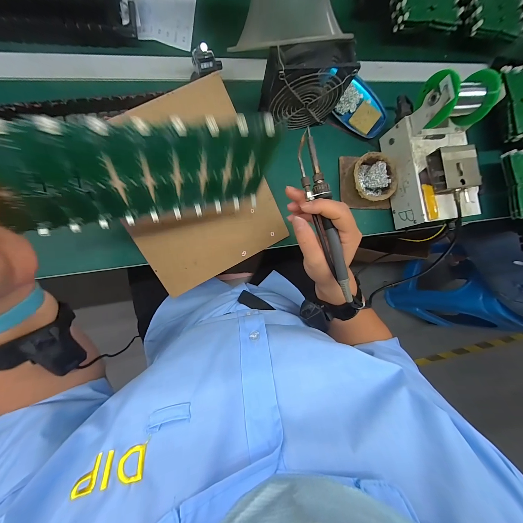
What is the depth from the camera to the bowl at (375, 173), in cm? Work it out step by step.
Opposite edges: (375, 152), (375, 201)
True span across the view ≈ 8.9 cm
Span in the image = 201 − 152 = 49 px
Focal length ≈ 220 px
Distance from the camera = focal length × true span ÷ span in the image = 220 × 8.9 ÷ 49 = 40.0 cm
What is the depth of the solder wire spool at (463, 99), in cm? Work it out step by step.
Opposite edges: (418, 97), (500, 97)
True span across the view ≈ 12.1 cm
Span in the image = 500 − 418 = 82 px
Distance from the camera = focal length × true span ÷ span in the image = 220 × 12.1 ÷ 82 = 32.5 cm
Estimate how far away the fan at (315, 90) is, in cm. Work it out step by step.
Opposite edges: (265, 69), (359, 69)
True span across the view ≈ 14.3 cm
Span in the image = 359 − 265 = 94 px
Distance from the camera = focal length × true span ÷ span in the image = 220 × 14.3 ÷ 94 = 33.5 cm
